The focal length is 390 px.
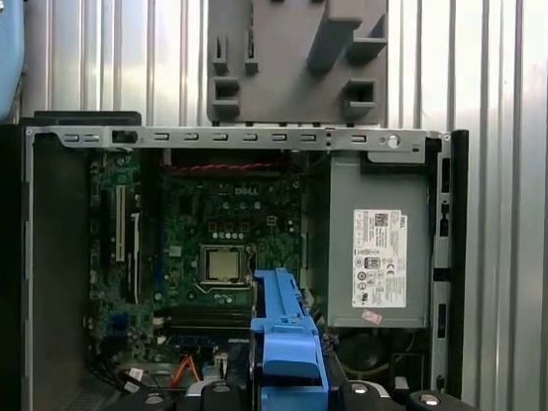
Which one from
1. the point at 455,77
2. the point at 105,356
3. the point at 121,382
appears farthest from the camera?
the point at 455,77

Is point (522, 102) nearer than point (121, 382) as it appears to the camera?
No

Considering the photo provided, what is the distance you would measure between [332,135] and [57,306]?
28.9 cm

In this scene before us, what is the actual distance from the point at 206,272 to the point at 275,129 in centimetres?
21.6

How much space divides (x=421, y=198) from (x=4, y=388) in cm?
35.4

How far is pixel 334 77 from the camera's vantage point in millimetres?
460

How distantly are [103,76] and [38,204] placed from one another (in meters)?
0.217

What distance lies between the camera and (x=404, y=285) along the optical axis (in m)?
0.312

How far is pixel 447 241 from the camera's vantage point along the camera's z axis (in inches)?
11.93

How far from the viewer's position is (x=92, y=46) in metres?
0.455

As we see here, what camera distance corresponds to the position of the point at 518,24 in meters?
0.472

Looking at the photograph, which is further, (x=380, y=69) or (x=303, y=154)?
(x=380, y=69)

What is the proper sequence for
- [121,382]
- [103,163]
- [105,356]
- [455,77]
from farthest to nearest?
[455,77] > [103,163] > [105,356] > [121,382]

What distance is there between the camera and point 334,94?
18.11 inches

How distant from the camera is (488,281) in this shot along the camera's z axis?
18.69 inches

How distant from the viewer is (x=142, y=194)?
15.04 inches

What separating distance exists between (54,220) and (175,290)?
0.159 meters

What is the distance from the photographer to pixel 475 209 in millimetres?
473

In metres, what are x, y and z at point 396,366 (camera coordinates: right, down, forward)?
(0.100, 0.131, 0.320)

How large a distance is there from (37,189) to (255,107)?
0.813 ft

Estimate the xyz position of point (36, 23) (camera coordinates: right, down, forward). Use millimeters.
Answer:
(-284, -218, 453)

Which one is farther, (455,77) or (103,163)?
(455,77)

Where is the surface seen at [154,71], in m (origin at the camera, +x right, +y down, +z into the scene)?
(-0.142, -0.158, 0.458)
